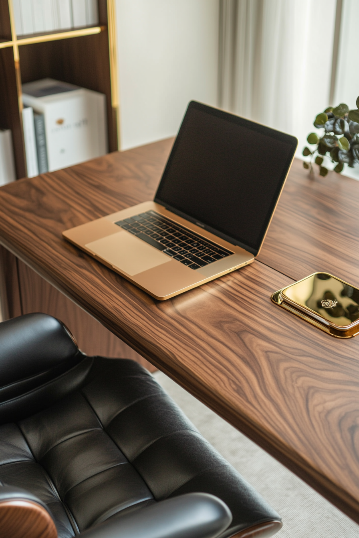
Which is the more distant of the laptop at <197, 206> and the white book at <69, 120>? Use a full sentence. Comparing how far the laptop at <197, 206> and the white book at <69, 120> are from the camera, the farther is the white book.
Give an estimate of the distance between the laptop screen at <226, 174> and the laptop at <197, 206>. Use a full sentence. The distance of the laptop screen at <226, 174> from the laptop at <197, 206> is about 0.09 meters.
Work out how far the laptop screen at <226, 174> is from the camera's viewpoint. Use a full sentence. The range from the camera to the laptop screen at <226, 174> is 1.56 meters.
From where the camera stands, is pixel <165, 199> or pixel <168, 70> closer? Use a full sentence. Between pixel <168, 70> and pixel <165, 199>, the nearer to the camera turns out to be pixel <165, 199>.
